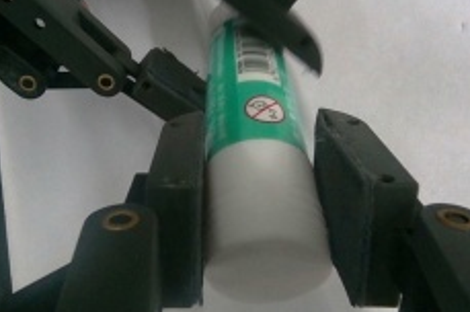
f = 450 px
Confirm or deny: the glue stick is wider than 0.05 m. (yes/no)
No.
